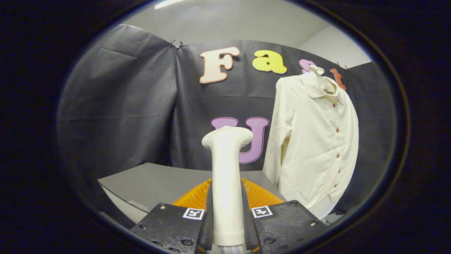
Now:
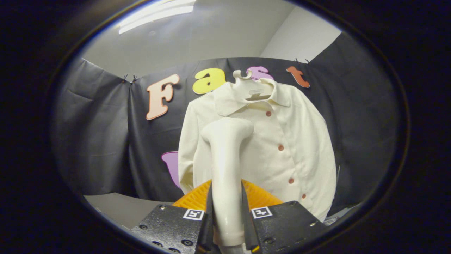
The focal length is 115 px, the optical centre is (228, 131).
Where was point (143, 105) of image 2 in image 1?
[194, 69]
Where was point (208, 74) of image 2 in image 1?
[266, 55]
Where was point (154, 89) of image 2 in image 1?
[209, 56]
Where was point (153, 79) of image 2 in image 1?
[205, 48]
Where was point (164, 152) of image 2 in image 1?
[216, 117]
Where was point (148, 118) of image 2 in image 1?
[201, 81]
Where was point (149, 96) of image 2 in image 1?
[203, 62]
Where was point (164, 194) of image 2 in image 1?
[201, 162]
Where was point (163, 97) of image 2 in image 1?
[222, 65]
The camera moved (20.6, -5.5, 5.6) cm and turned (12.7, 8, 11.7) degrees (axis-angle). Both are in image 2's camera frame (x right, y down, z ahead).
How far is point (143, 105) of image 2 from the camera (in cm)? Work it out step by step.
Match in image 1: (194, 69)
Lens distortion: too large to triangulate
Estimated depth ≈ 62.5 cm
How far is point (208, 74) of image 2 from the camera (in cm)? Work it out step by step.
Match in image 1: (266, 55)
Lens distortion: too large to triangulate
Estimated depth ≈ 72.6 cm
